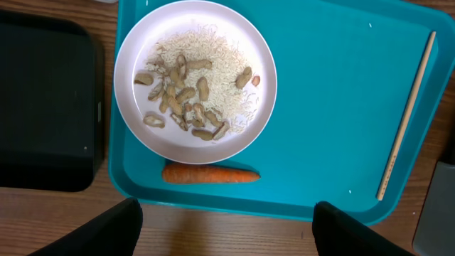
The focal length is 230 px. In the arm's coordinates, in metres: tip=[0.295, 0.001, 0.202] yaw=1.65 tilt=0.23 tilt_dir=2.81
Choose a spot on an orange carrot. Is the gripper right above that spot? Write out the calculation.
Orange carrot: pixel (180, 173)
Going straight down, the gripper lands at: (212, 117)
Gap right in the image ~ -0.040 m
Gap up in the image ~ -0.068 m
Image right, in the arm's axes = (cos(yaw), sin(yaw)) = (cos(1.65), sin(1.65)) = (-0.079, 0.997)
Image up, in the arm's axes = (-sin(yaw), cos(yaw)) = (-0.997, -0.079)
Move = gap right * image right + gap up * image up = -0.040 * (-0.079, 0.997) + (-0.068) * (-0.997, -0.079) = (0.071, -0.035) m
New position = tip + move = (0.295, 0.001) + (0.071, -0.035) = (0.366, -0.034) m
Distance to move = sqrt(0.071**2 + (-0.035)**2) = 0.079 m
Lined up (within 0.02 m)? 0.079 >= 0.02, so no
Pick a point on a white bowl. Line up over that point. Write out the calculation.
White bowl: pixel (179, 17)
Going straight down, the gripper lands at: (212, 117)
Gap right in the image ~ -0.036 m
Gap up in the image ~ 0.113 m
Image right, in the arm's axes = (cos(yaw), sin(yaw)) = (cos(1.65), sin(1.65)) = (-0.079, 0.997)
Image up, in the arm's axes = (-sin(yaw), cos(yaw)) = (-0.997, -0.079)
Move = gap right * image right + gap up * image up = -0.036 * (-0.079, 0.997) + 0.113 * (-0.997, -0.079) = (-0.110, -0.045) m
New position = tip + move = (0.295, 0.001) + (-0.110, -0.045) = (0.185, -0.044) m
Distance to move = sqrt((-0.110)**2 + (-0.045)**2) = 0.119 m
Lined up before moving (within 0.02 m)? 0.119 >= 0.02, so no
